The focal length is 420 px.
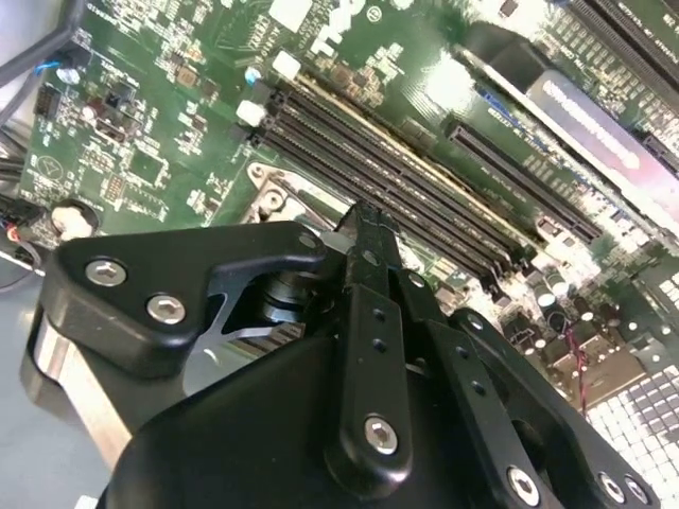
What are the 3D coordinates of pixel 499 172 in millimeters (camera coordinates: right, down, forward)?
(69, -34, 180)

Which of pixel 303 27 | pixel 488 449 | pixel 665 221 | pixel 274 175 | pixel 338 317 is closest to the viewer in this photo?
pixel 488 449

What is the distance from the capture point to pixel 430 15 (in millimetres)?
156

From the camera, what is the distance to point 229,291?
0.303 feet

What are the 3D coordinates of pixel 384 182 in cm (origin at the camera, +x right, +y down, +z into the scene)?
(2.1, -3.2, 19.2)

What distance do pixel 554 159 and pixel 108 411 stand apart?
0.190 meters

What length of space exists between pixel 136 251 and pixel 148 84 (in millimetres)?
128

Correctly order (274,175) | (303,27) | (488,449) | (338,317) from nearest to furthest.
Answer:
1. (488,449)
2. (338,317)
3. (303,27)
4. (274,175)

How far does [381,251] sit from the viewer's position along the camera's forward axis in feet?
0.421

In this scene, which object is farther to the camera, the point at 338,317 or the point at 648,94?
the point at 648,94

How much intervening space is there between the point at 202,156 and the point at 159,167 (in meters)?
0.023

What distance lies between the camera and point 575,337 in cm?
23.3

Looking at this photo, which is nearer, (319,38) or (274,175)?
(319,38)

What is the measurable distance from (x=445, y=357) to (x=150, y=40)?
0.541 ft

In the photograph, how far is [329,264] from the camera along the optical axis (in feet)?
0.381

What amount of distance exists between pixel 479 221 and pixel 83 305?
173mm

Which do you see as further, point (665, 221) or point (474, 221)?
point (474, 221)

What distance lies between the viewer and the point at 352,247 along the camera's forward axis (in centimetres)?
12.4

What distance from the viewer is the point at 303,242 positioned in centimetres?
10.9

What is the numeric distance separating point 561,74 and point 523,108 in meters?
0.011

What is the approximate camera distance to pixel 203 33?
0.539 feet

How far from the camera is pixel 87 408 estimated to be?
0.222ft

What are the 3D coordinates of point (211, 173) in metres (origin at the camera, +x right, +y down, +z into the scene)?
(-0.059, -0.037, 0.199)
